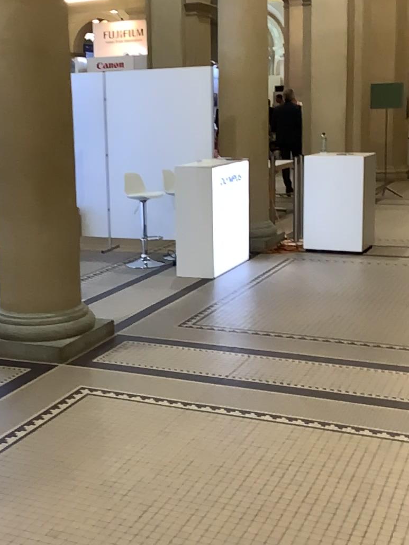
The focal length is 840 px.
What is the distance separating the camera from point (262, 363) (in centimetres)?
483

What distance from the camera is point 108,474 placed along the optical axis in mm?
3568

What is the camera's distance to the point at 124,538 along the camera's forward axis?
3051mm

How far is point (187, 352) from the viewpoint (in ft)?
16.5

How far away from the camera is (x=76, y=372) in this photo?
15.8 feet

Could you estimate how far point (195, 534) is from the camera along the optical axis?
3084 millimetres

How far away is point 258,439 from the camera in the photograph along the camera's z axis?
3.95 m

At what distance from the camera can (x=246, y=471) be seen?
11.9ft
